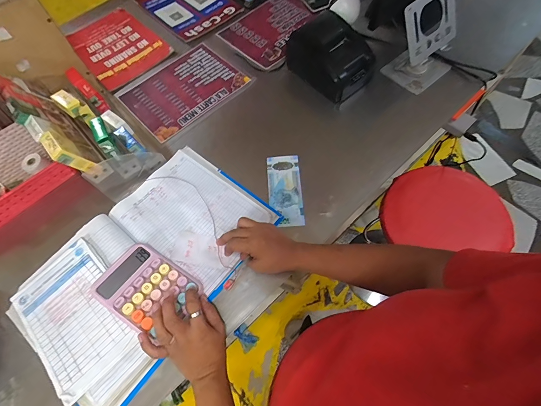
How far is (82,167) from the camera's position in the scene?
0.516 metres

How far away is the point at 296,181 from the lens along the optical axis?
0.599 meters

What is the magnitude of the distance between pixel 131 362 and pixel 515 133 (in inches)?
74.88

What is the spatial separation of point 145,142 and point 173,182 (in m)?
0.138

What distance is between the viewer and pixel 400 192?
0.898m

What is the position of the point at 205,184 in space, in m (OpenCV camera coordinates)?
(-0.133, -0.039, 0.601)

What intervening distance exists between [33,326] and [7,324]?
0.076 meters

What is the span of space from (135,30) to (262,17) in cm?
38.0

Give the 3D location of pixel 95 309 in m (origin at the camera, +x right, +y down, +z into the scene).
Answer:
(-0.286, 0.175, 0.480)

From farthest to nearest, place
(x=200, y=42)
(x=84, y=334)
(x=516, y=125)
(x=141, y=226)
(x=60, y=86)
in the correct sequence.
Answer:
(x=516, y=125), (x=200, y=42), (x=60, y=86), (x=141, y=226), (x=84, y=334)

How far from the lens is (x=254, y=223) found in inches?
20.21

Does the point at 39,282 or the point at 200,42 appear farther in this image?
the point at 200,42

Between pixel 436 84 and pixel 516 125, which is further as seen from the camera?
pixel 516 125

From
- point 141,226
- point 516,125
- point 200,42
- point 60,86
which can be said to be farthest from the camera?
point 516,125

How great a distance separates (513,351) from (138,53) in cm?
98.1

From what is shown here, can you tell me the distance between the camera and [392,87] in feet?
2.353

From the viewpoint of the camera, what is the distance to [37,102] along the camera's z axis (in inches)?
22.67

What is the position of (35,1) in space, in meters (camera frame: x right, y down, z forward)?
(-0.456, -0.392, 0.570)

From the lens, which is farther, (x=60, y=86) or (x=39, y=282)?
(x=60, y=86)

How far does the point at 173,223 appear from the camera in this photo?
0.566m

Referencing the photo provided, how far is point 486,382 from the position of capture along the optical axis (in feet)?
0.671

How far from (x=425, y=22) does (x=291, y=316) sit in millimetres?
1163

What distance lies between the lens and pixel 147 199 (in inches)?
23.41
